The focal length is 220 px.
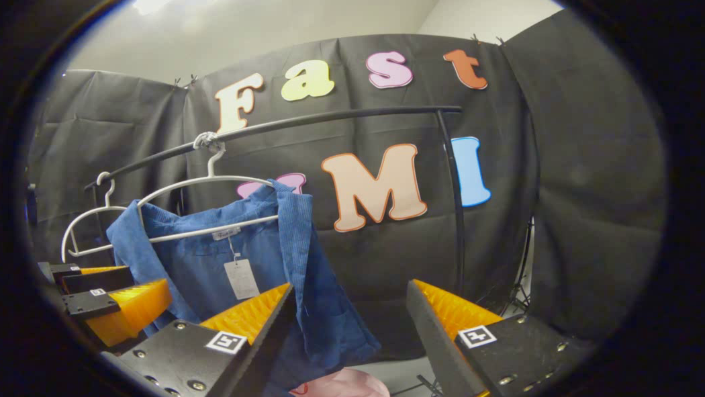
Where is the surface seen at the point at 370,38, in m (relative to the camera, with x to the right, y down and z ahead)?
(0.096, -0.890, 0.772)

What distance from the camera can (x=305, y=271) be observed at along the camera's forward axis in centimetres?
37.8

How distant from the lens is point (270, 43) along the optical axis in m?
0.785

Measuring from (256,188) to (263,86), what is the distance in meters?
0.526

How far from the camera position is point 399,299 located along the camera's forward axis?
756mm

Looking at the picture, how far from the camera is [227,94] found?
769 millimetres

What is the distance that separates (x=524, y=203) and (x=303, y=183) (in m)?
0.930

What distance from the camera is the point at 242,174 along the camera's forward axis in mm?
775

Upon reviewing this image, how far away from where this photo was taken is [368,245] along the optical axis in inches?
29.84

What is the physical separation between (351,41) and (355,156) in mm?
693

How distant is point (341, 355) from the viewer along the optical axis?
40.5 cm

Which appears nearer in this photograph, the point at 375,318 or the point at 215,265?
the point at 215,265

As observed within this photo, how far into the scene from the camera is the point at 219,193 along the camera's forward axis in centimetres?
77.9

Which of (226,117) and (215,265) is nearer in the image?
(215,265)

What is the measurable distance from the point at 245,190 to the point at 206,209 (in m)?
0.228

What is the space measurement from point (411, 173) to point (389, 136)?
17.5 centimetres

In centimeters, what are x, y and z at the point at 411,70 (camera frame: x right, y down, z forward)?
(25.9, -63.2, 75.5)

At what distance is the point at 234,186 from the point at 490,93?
121.5cm

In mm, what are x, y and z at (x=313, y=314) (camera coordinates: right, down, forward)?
(-82, 279, 392)

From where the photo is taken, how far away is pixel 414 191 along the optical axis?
749 mm

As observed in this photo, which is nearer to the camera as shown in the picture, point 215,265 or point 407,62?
point 215,265
